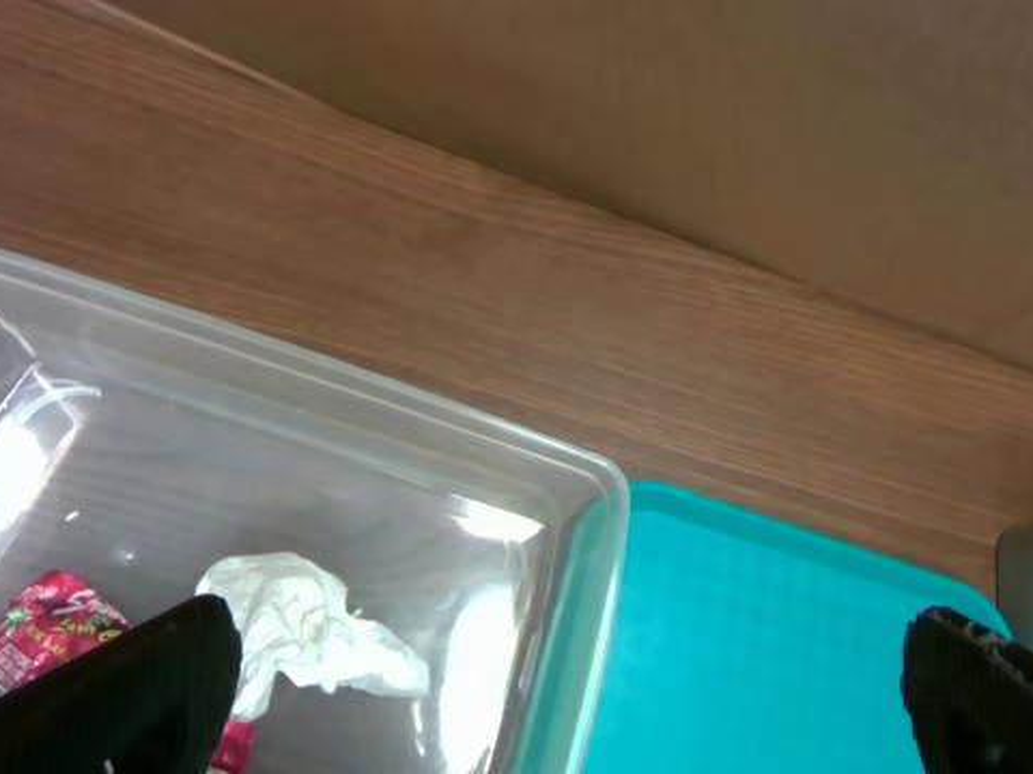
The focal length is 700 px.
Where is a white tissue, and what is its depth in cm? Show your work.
Pixel: (330, 648)
Edges: (301, 558), (321, 688)
Size in the image = √((321 − 301)² + (688 − 558)²) = 132 px
Actual size ≈ 5.9 cm
Distance = focal length × actual size / size in the image = 700 × 5.9 / 132 = 31.3 cm
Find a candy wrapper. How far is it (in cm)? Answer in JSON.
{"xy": [63, 622], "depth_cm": 30.5}
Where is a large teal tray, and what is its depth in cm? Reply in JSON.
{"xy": [767, 611], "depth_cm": 42.7}
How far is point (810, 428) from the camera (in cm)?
49.0
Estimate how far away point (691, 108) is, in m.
0.414
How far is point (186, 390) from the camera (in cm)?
37.5
